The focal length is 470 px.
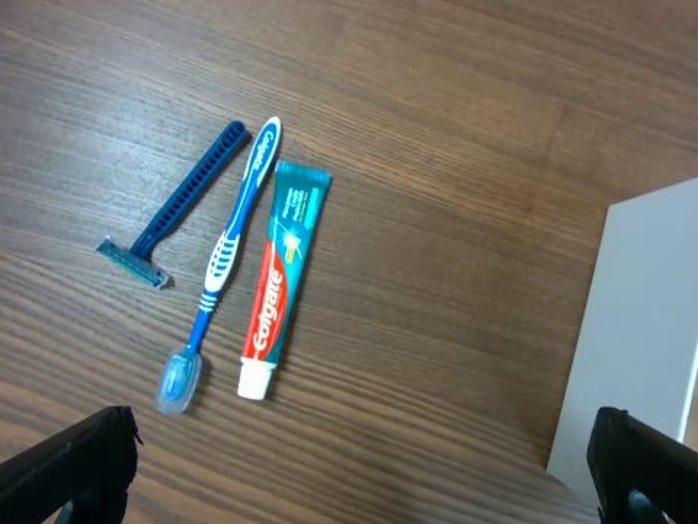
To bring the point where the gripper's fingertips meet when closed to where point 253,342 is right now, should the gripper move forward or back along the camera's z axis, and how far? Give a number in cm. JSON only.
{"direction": "forward", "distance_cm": 18.0}

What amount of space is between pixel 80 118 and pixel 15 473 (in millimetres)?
286

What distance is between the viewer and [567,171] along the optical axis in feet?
1.04

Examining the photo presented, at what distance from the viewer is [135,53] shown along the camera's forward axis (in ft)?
1.00

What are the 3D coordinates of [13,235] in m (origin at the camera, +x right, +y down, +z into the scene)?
(-0.201, -0.016, 0.288)

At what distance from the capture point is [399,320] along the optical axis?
0.30m

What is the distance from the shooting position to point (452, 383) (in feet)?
0.98

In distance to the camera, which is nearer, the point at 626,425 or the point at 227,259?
the point at 626,425

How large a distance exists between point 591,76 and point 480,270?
16.2 cm

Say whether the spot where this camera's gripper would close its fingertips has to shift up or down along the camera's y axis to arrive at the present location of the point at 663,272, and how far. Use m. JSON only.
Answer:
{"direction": "up", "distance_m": 0.028}

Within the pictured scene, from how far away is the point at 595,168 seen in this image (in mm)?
320

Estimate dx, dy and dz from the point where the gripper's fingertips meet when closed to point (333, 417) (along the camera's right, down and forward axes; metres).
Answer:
(-0.012, 0.062, 0.197)

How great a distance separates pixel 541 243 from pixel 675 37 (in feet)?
0.62

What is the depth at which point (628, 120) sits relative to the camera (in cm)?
32.5

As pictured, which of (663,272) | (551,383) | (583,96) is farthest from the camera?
(583,96)

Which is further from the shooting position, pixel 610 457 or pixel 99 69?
pixel 99 69

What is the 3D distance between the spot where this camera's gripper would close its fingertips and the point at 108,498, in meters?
0.05

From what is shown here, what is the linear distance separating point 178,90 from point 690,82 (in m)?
0.36

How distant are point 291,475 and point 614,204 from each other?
278 millimetres

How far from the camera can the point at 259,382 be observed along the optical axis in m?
0.28

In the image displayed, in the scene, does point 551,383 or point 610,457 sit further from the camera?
point 551,383

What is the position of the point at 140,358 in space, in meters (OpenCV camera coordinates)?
(-0.125, 0.058, 0.287)

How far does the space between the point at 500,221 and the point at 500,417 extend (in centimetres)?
12.7

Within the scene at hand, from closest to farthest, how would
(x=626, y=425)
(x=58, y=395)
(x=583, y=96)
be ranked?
(x=626, y=425) → (x=58, y=395) → (x=583, y=96)

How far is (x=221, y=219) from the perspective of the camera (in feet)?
0.98

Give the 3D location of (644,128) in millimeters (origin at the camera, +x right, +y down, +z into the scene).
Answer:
(210, -95, 326)

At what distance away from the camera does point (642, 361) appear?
24.1 centimetres
